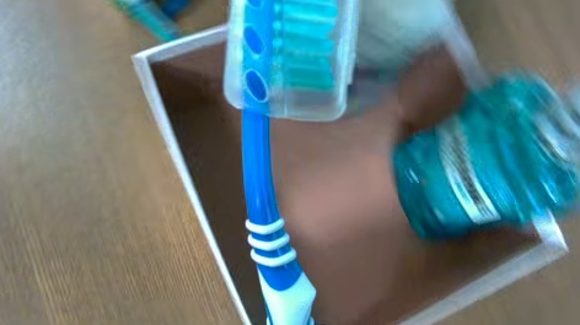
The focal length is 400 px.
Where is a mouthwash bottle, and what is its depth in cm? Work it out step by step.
Pixel: (492, 169)
Opposite edges: (521, 74), (544, 214)
Size in the image = sqrt((544 - 521)^2 + (214 - 74)^2) = 142 px
Actual size: about 7.3 cm
Depth = focal length * actual size / size in the image = 400 * 7.3 / 142 = 20.6 cm
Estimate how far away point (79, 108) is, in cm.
29.4
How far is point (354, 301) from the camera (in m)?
0.30
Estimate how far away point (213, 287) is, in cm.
28.8
